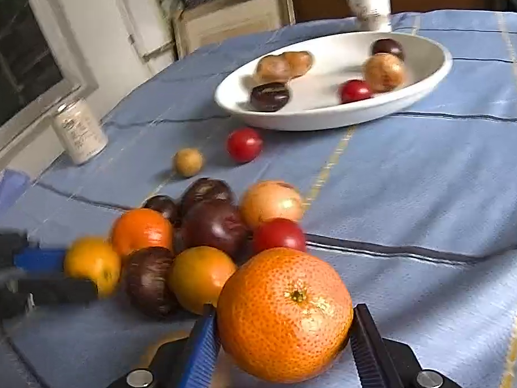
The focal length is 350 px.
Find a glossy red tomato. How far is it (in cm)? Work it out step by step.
Pixel: (244, 143)
Edges: (229, 153), (259, 135)
Size in the image = sqrt((259 - 229)^2 + (153 - 135)^2) = 35 px
Real size: about 3.0 cm
Distance from the camera = focal length * real size / size in the image = 350 * 3.0 / 35 = 30.0 cm
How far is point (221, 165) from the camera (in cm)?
31.5
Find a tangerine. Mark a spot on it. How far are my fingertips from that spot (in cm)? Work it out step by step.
Where the fingertips would meet: at (290, 321), depth: about 12.9 cm
Tangerine: at (285, 310), depth: about 10.4 cm
Forward = object depth - fingertip depth = 10.4 - 12.9 = -2.5 cm
Right of the fingertips: about -0.2 cm
Down from the fingertips: about -1.1 cm
Straight-line distance = sqrt(forward^2 + right^2 + down^2) = sqrt((-2.5)^2 + (-0.2)^2 + (-1.1)^2) = 2.7 cm
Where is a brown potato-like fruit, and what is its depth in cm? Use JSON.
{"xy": [383, 69], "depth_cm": 30.5}
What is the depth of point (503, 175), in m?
0.208
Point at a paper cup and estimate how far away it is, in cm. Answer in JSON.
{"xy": [370, 3], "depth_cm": 47.7}
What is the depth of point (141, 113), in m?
0.528
